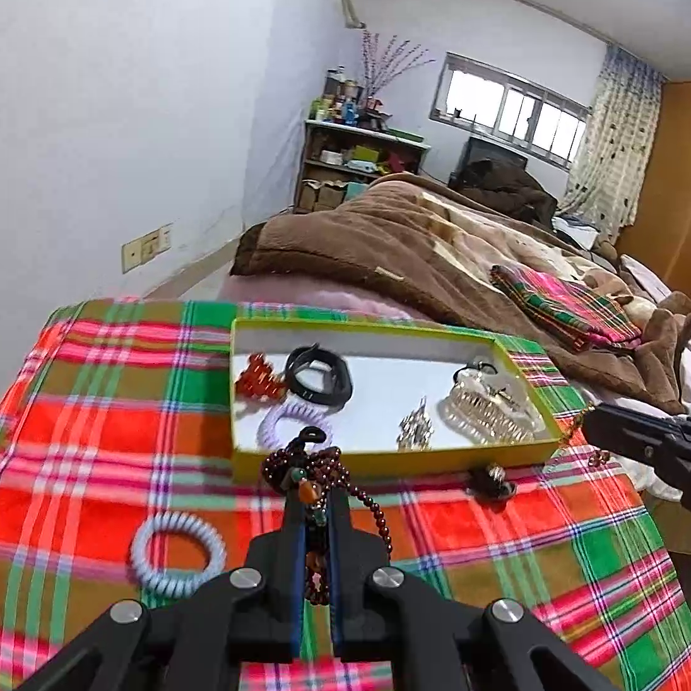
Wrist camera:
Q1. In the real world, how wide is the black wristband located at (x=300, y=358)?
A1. 5.7 cm

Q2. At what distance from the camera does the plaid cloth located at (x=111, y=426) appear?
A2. 25.4 cm

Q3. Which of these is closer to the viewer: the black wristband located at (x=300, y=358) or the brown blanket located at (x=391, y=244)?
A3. the black wristband

